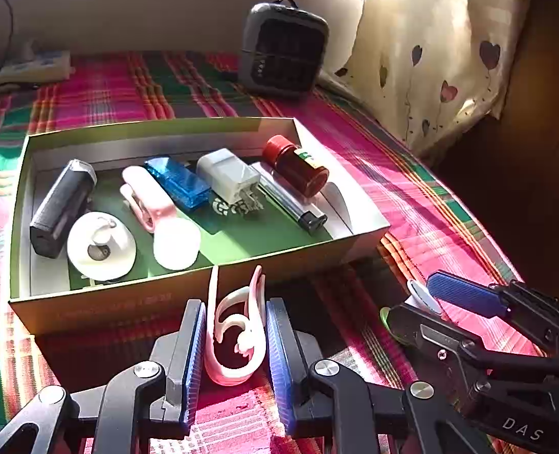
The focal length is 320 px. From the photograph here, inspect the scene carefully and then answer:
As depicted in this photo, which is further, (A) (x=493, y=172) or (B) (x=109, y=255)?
(A) (x=493, y=172)

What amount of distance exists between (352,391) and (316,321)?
0.393 ft

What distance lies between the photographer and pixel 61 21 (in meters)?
0.33

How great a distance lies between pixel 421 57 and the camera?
527mm

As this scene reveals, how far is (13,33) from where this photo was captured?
0.28 meters

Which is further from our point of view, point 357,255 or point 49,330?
point 357,255

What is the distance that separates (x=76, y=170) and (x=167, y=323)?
0.384 feet

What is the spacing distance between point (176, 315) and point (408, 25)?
0.65m

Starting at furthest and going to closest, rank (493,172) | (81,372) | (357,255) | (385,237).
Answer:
(493,172), (385,237), (357,255), (81,372)

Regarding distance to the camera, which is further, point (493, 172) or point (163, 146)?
point (493, 172)

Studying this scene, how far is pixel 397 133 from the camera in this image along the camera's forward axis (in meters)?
0.60

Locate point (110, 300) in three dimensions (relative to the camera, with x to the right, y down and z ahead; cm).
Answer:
(-7.7, 3.5, 12.8)

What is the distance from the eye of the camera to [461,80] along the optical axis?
551 millimetres

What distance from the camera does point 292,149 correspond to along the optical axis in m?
0.26

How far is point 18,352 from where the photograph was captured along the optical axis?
11.0 centimetres

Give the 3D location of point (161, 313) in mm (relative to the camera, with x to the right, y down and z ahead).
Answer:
(-63, 47, 157)

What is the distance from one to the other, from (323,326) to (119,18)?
20.73 inches

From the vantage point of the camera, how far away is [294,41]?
0.37 meters

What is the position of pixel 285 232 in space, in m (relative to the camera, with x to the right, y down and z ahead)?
(0.004, 0.004, 0.233)

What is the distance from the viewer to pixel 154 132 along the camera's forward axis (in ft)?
0.76

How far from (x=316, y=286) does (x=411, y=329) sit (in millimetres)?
74

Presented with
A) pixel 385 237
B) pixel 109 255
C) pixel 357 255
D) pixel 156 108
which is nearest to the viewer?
pixel 109 255
